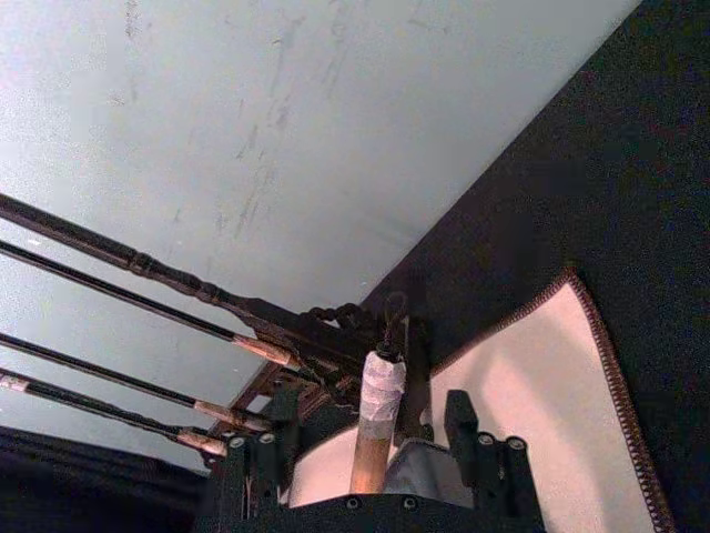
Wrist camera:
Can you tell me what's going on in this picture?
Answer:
A robot gripper's black jaws are around a wooden handle with a white wrapping, near a dark wooden rack with thin rods, in front of a pale wall.
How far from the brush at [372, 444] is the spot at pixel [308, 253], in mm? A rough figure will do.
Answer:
333
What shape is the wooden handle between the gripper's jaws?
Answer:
Cylindrical
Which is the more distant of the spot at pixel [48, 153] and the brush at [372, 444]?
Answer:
spot at pixel [48, 153]
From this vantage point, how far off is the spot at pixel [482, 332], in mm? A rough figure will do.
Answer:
276
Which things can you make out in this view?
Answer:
I can see black gripper jaws, a wooden handle with a white wrapping and a cord loop, a dark carved rack, several thin rods, a pale mat with a stitched edge, a dark surface and a scuffed wall.
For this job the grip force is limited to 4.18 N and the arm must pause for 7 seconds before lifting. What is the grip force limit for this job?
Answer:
The grip force limit is 4.18 N.
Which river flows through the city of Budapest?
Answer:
The Danube
